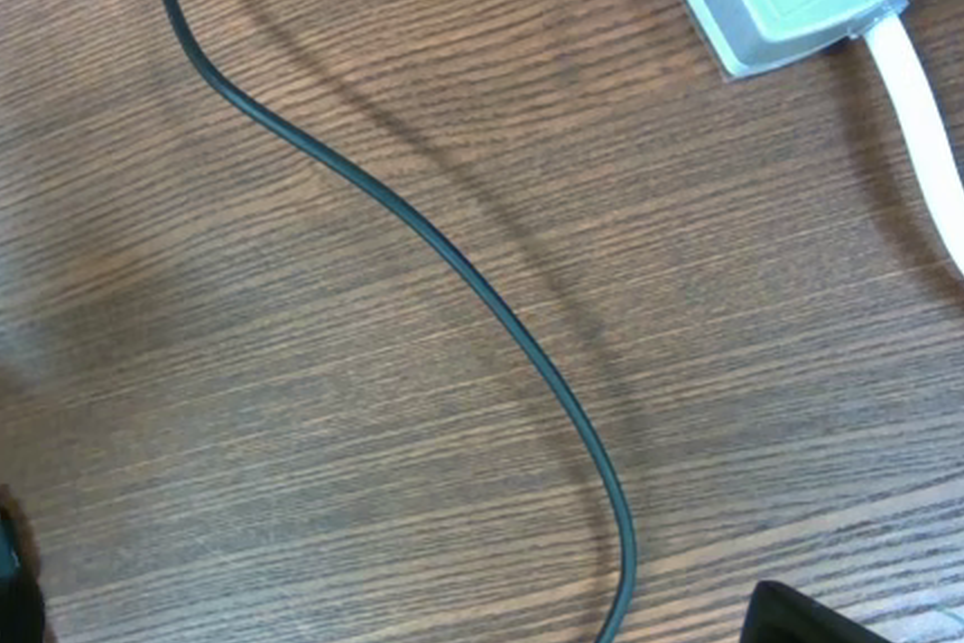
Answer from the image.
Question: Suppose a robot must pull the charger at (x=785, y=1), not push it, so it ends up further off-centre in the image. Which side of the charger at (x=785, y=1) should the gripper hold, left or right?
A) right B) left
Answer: A

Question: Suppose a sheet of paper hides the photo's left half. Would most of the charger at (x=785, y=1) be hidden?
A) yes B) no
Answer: B

